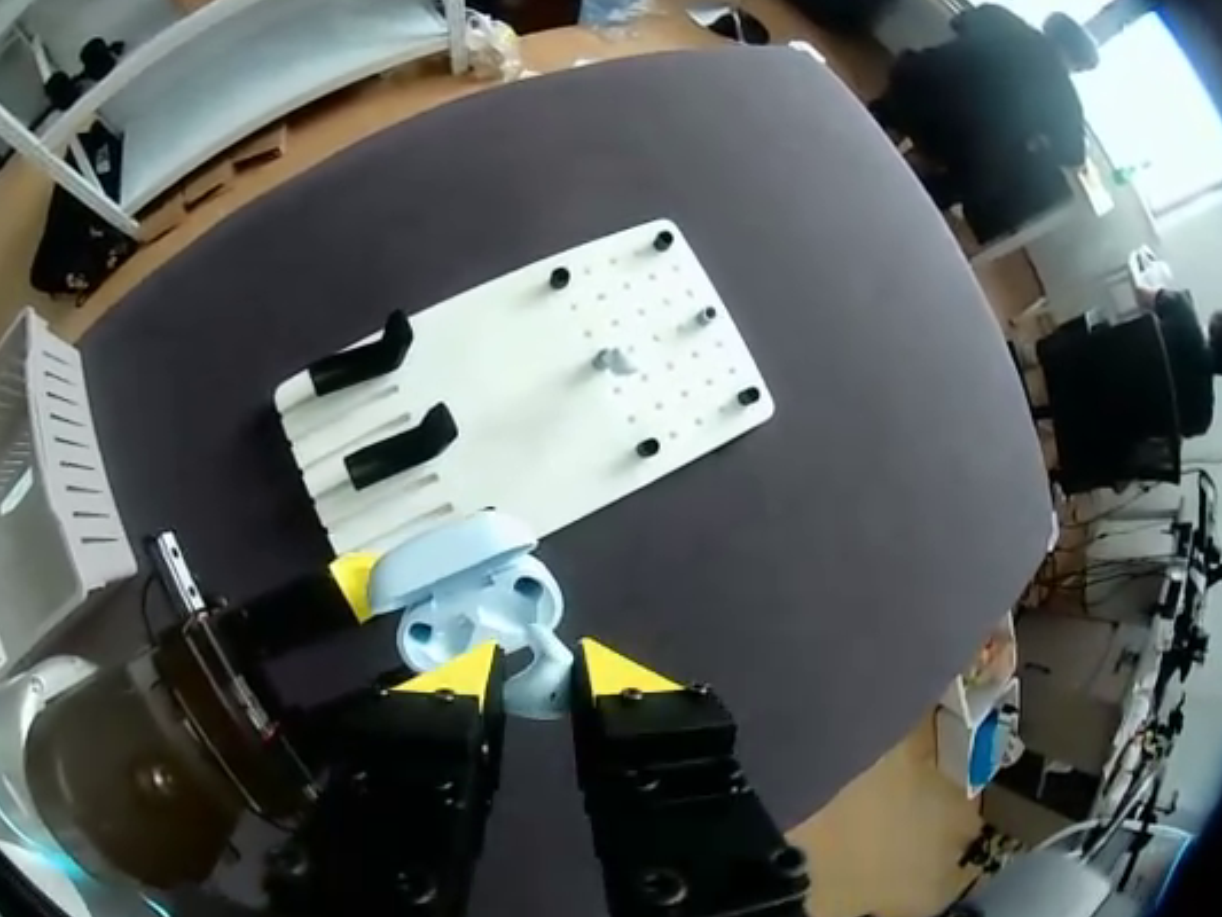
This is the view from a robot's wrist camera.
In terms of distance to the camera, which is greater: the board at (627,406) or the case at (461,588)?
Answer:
The board is further away.
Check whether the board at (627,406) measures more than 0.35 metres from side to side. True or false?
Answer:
False.
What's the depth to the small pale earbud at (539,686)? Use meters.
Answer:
Somewhere near 0.103 metres.
